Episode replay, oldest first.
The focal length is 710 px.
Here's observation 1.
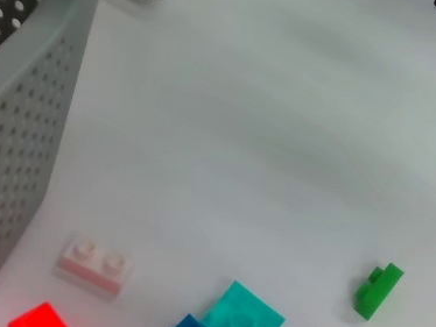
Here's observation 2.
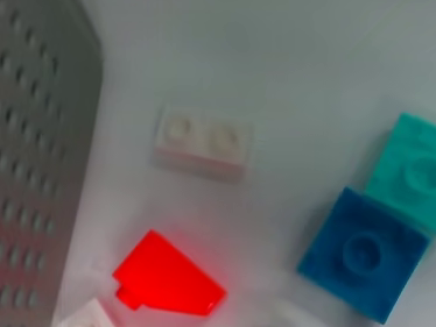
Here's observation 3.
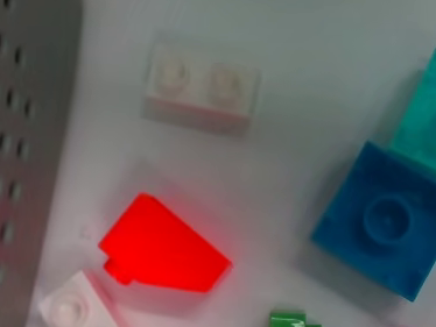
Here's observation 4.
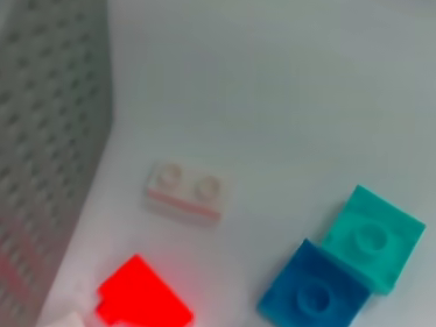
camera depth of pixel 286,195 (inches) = 11.6
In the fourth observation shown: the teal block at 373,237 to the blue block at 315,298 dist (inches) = 1.4
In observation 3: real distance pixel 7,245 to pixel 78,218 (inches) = 1.5
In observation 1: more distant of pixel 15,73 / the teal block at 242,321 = teal block at 242,321
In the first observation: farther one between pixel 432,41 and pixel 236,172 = pixel 432,41
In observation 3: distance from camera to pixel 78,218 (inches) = 8.5
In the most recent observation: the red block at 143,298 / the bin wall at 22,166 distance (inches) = 3.4
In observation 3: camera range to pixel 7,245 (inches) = 7.1
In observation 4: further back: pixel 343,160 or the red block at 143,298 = pixel 343,160
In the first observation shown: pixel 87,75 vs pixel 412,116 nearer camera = pixel 87,75
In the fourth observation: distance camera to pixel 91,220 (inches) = 11.3
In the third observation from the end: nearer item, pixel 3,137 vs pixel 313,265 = pixel 3,137
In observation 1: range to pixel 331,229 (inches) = 16.4
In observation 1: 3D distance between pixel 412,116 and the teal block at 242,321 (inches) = 9.5
